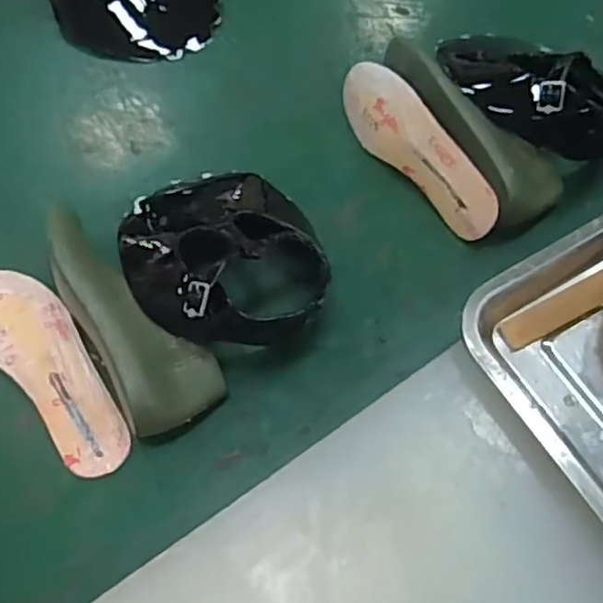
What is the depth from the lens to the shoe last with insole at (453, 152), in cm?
55.8
